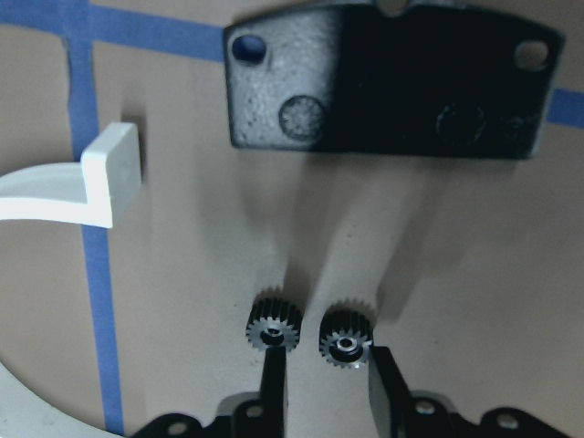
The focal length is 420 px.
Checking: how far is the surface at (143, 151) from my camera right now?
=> Depth: 14.4cm.
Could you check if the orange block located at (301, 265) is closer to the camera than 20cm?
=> I don't see the orange block anywhere in the frame.
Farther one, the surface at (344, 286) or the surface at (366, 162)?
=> The surface at (344, 286) is the farther one.
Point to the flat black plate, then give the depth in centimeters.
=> (393, 87), 11.6cm
